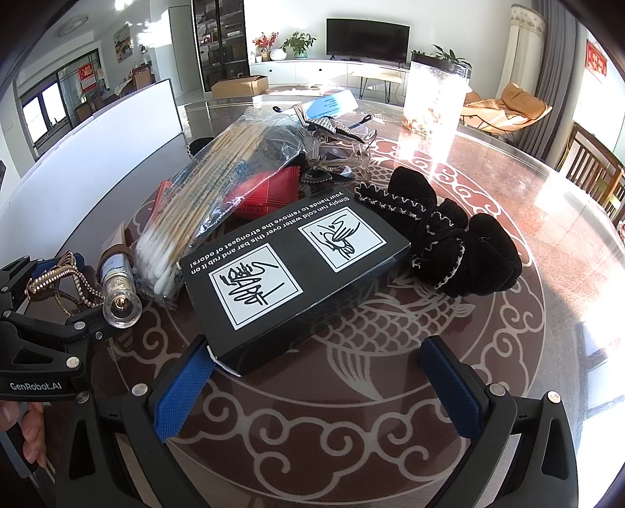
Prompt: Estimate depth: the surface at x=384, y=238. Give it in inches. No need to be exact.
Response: 4 inches

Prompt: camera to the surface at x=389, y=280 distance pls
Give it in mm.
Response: 125 millimetres

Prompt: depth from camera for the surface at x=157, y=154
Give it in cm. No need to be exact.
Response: 25 centimetres

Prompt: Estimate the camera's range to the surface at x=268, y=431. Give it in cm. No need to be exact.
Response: 9 centimetres

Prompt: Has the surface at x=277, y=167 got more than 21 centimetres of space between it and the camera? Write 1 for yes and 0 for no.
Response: 0

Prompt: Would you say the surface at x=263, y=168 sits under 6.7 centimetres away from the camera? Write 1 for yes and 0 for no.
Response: 0

